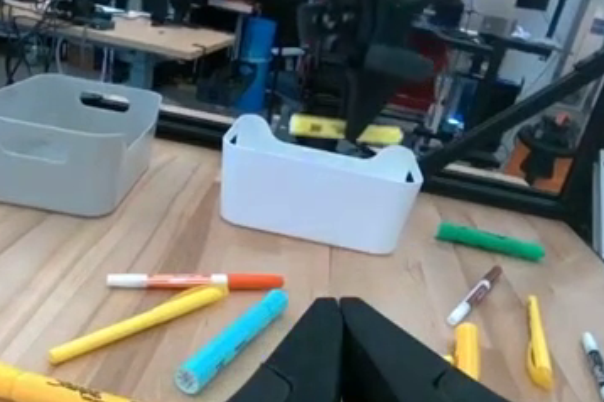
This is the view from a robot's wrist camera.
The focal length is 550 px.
If the gripper moved sideways into the teal marker located at (199, 369), which side of the gripper, left or right, would trail behind the contact, as the camera sees it?
=> right
If this picture were rotated 90 degrees counterclockwise, which of the yellow marker located at (193, 299) or the teal marker located at (199, 369) would be further left?
=> the yellow marker
If this image were a map with north pointing down, which of the teal marker located at (199, 369) or the yellow marker located at (193, 299) would lie further north?
=> the teal marker
